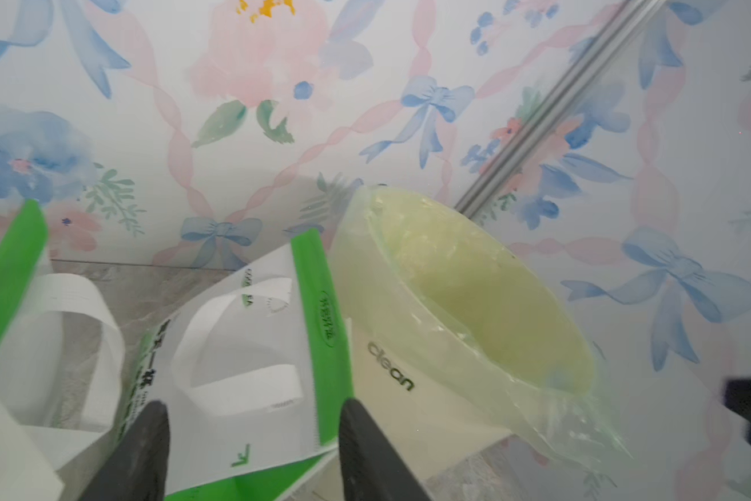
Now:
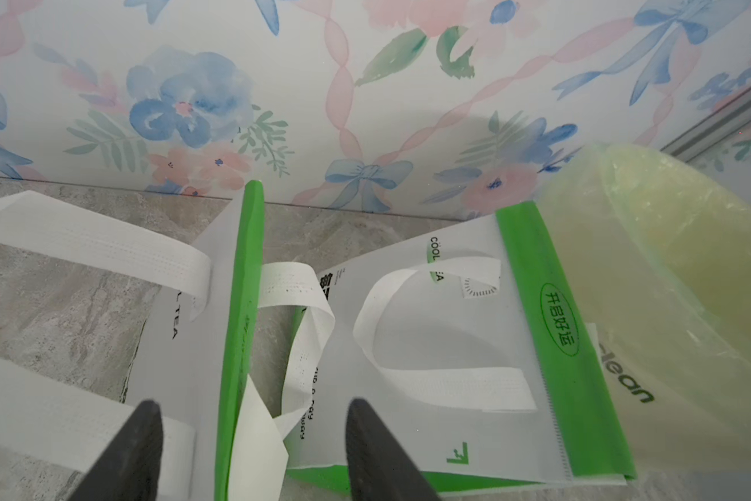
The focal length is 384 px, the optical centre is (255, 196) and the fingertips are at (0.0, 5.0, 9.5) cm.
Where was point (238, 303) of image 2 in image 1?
out of view
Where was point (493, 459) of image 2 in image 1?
[267, 451]
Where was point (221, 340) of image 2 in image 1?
out of view
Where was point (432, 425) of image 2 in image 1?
[224, 434]
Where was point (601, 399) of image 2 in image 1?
[345, 377]
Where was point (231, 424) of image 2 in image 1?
out of view
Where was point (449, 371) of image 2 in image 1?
[237, 376]
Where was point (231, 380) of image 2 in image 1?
out of view
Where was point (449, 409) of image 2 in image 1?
[238, 415]
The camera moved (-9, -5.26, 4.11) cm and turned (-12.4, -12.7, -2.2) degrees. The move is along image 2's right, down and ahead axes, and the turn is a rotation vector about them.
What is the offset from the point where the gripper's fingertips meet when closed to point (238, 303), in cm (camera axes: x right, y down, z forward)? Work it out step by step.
Same point in image 1: out of view, so can't triangulate
Depth by eye: about 19.4 cm
Right of the camera: about -0.8 cm
Down from the camera: about 5.0 cm
From the fingertips = (right, down, depth) - fingertips = (-0.8, 5.0, 19.4) - (0.0, 5.0, 9.5) = (-0.8, 0.0, 9.9) cm
Would closing now pinch that exact spot? no
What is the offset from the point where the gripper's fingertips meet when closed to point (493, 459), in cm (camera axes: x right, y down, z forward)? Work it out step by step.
Same point in image 1: (267, 451)
Lens distortion: small
Corrected for the turn = (267, 451) rotated by (12.4, 12.7, 2.2) degrees = (341, 352)
Parallax in x = 341 - 493 = -152 px
Pixels from centre = 341 - 255 = 86 px
Depth = (focal length * move right - pixels from centre * move ahead) / parallax = (384 * (-9) - 86 * 4.11) / (-152) = (-3456 - 353.46) / (-152) = -3809.46 / (-152) = 25.1 cm
Right of the camera: about 15.6 cm
Down from the camera: about 16.1 cm
From the fingertips = (right, down, depth) - fingertips = (15.6, 16.1, 25.1) - (0.0, 5.0, 9.5) = (15.6, 11.1, 15.6) cm
Would closing now pinch that exact spot? no
